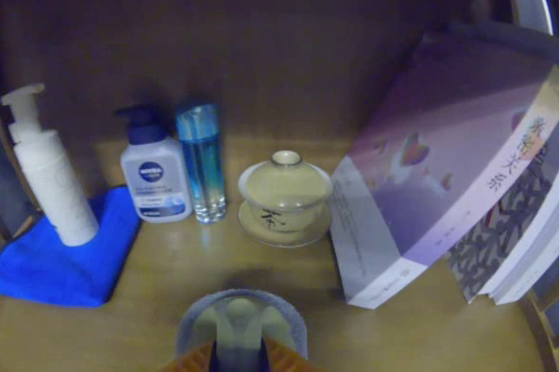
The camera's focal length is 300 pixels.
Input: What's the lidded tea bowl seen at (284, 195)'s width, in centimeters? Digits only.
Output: 7.0
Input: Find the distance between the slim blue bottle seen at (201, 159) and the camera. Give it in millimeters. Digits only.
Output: 248
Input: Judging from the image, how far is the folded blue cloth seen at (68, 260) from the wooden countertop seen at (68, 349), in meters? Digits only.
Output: 0.092
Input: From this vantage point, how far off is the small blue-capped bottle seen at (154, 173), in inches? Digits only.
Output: 10.1
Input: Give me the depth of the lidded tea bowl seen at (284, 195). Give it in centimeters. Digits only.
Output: 23.5
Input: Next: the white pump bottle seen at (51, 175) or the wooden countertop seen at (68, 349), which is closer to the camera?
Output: wooden countertop
